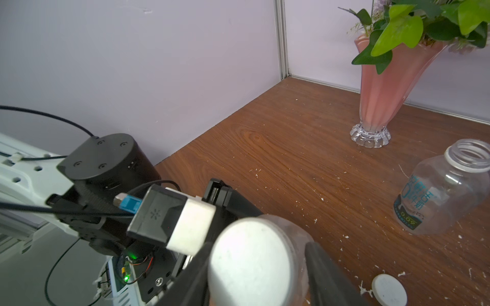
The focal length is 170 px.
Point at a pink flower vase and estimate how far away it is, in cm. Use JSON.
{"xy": [385, 88], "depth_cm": 32.8}
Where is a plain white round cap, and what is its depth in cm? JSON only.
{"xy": [388, 290], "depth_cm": 25.6}
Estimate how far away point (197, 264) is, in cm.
7.3
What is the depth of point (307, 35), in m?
0.665
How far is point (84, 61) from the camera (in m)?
0.383
